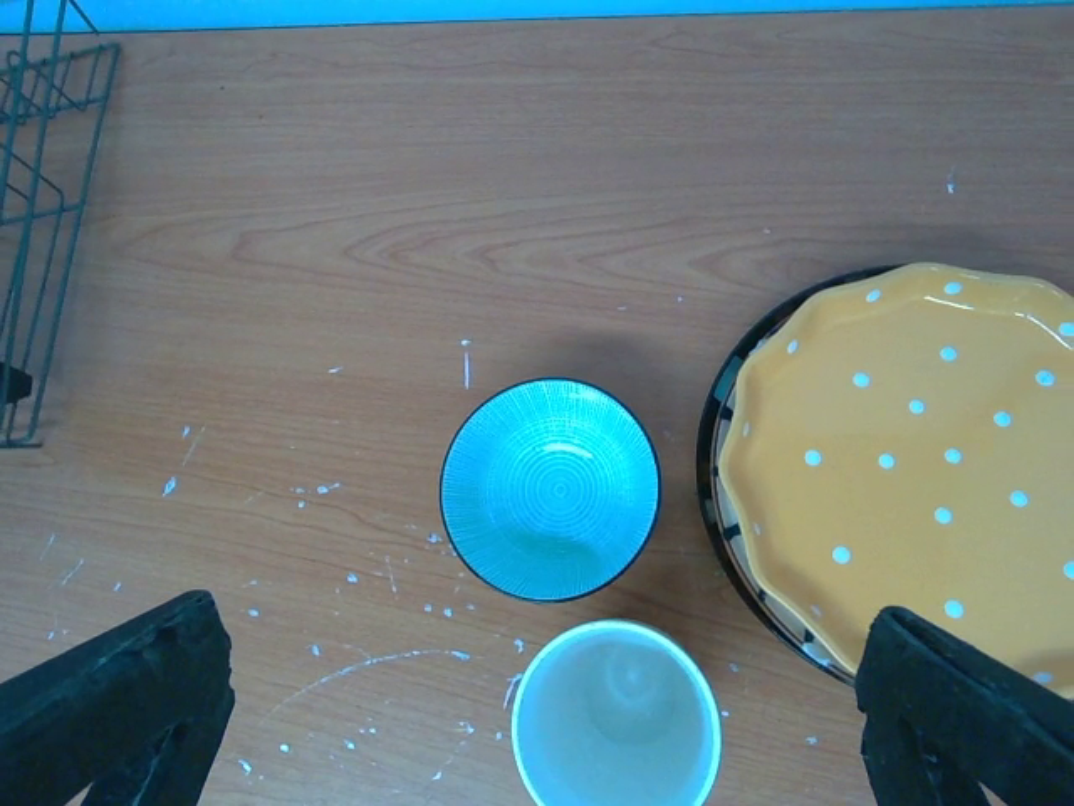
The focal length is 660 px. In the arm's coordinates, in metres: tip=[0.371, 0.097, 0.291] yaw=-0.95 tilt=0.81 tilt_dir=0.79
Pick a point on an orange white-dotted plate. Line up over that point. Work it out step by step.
Orange white-dotted plate: pixel (896, 457)
Where the gripper would land: (642, 613)
Offset right in the picture ~ 0.123 m
Offset up in the picture ~ 0.068 m
Picture right, in the arm's axes = (cos(yaw), sin(yaw)) = (cos(-0.95), sin(-0.95)) = (0.582, -0.813)
Picture up, in the arm's axes = (-sin(yaw), cos(yaw)) = (0.813, 0.582)
Move = offset right * picture right + offset up * picture up = 0.123 * (0.582, -0.813) + 0.068 * (0.813, 0.582) = (0.127, -0.060) m
Target = tip + move = (0.371, 0.097) + (0.127, -0.060) = (0.498, 0.037) m
Distance to move = sqrt(0.127**2 + (-0.060)**2) = 0.140 m
Lined up before the move (within 0.02 m)? 0.140 >= 0.02, so no
